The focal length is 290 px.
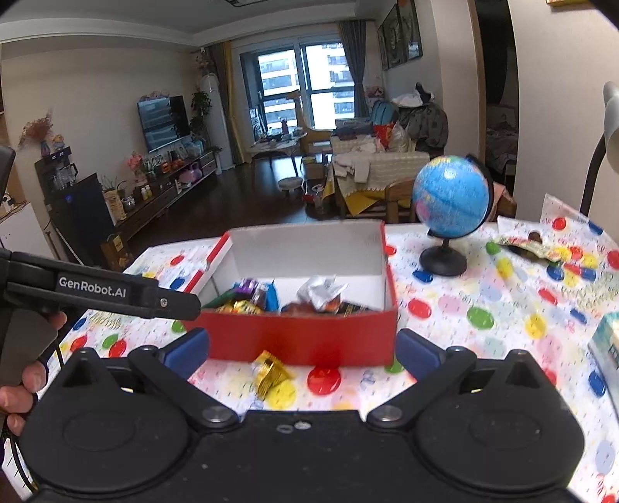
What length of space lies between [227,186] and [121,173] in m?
1.49

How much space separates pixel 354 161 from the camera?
6.149ft

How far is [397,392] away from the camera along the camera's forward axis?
0.32 metres

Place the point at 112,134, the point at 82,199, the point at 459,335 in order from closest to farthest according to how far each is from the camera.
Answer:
the point at 459,335 < the point at 82,199 < the point at 112,134

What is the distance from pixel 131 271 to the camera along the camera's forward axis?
2.175 feet

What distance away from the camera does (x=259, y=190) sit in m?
3.38

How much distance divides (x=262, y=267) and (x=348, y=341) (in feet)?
0.88

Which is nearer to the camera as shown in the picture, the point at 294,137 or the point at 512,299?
the point at 512,299

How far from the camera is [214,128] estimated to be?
422.3 centimetres

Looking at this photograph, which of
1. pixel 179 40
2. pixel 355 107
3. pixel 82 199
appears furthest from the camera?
pixel 355 107

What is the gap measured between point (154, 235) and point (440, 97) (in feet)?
9.48

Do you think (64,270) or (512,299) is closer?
(64,270)

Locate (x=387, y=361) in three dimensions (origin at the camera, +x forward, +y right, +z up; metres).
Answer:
(0.344, 0.107, -0.125)

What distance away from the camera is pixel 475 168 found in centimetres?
39.6

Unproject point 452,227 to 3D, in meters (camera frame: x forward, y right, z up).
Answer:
(0.421, 0.240, 0.058)

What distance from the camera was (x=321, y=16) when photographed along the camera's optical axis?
10.116 ft

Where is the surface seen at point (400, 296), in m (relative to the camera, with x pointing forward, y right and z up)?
(0.457, 0.160, -0.055)

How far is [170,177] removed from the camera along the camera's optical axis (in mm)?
3234

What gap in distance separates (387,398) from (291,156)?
3.44 metres

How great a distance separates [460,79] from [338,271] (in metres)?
1.95

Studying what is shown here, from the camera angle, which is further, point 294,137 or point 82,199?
point 294,137

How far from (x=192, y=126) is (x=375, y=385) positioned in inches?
184.46

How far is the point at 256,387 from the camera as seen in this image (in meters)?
0.33
